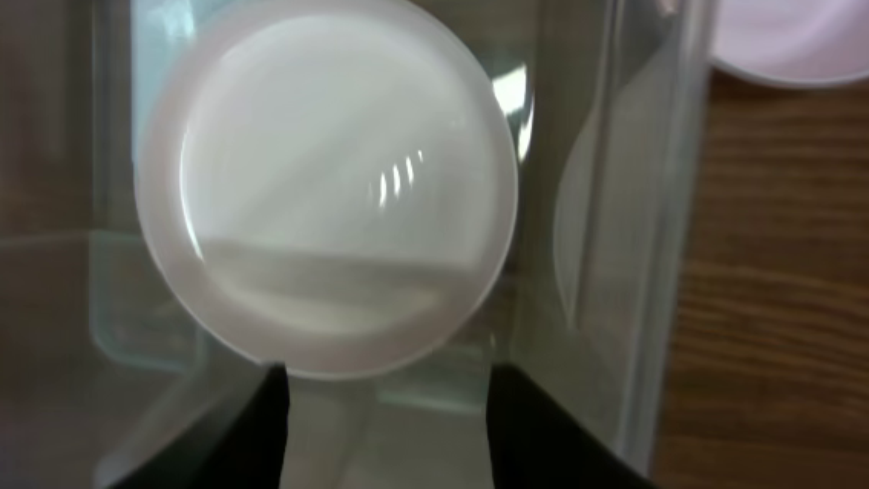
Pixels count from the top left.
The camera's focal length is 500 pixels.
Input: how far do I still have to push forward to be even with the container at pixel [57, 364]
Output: About 17.0 cm.
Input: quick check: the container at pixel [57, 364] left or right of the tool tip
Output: Left.
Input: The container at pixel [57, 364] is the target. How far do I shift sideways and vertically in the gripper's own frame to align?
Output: 20.4 cm to the left, 14.6 cm down.
